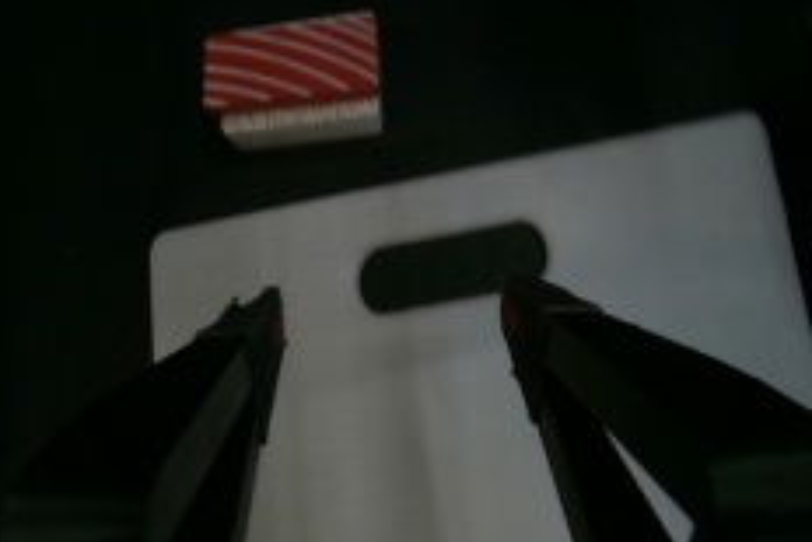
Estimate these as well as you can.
The vertical direction in the picture that takes the white cutting board at pixel (x=477, y=459) to the red striped block at pixel (x=292, y=82) is up.
If the robot picked up the red striped block at pixel (x=292, y=82), it would carry it to the white cutting board at pixel (x=477, y=459) by moving it to the right in the frame.
